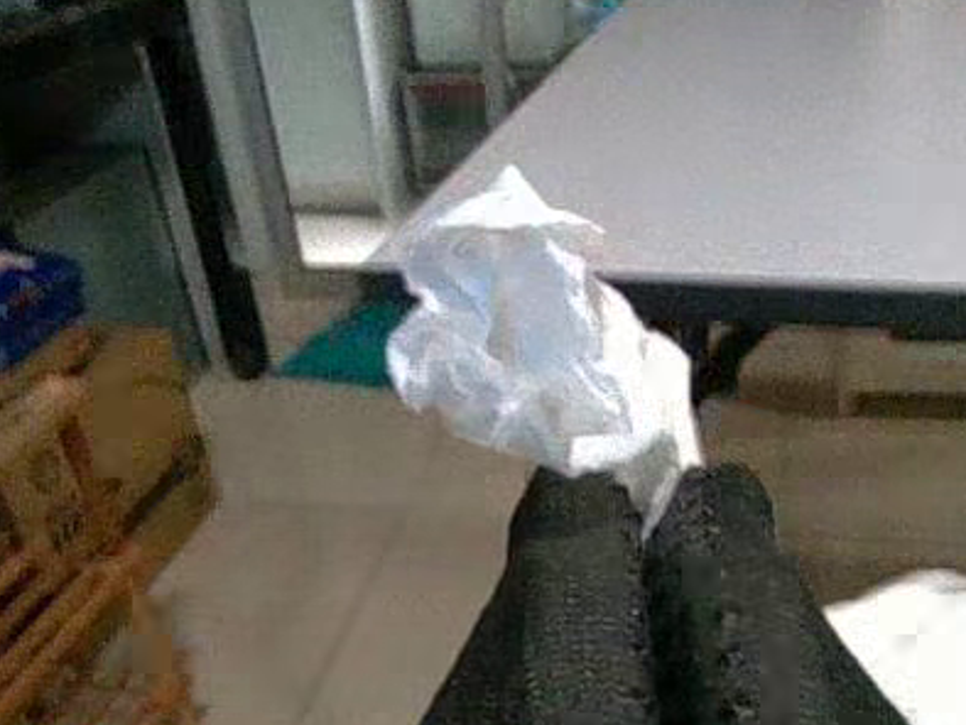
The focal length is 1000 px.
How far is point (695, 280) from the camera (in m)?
0.396
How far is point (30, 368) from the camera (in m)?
1.105
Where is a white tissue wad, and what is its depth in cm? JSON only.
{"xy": [533, 358], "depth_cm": 9.0}
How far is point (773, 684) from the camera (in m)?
0.064
